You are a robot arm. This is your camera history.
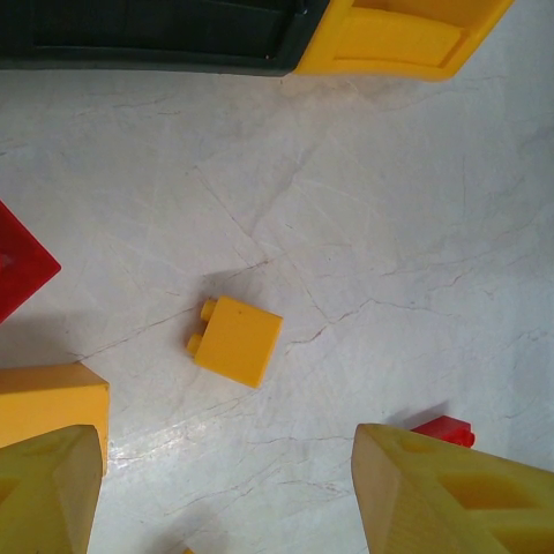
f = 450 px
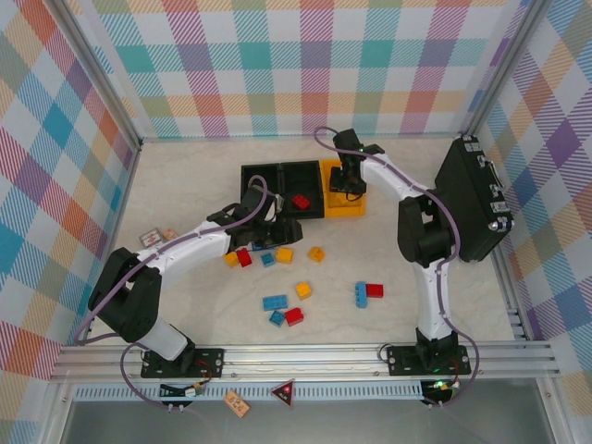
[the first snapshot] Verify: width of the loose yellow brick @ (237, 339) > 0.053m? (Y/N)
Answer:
N.
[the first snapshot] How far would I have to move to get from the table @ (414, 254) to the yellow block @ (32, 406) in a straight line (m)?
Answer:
0.244m.
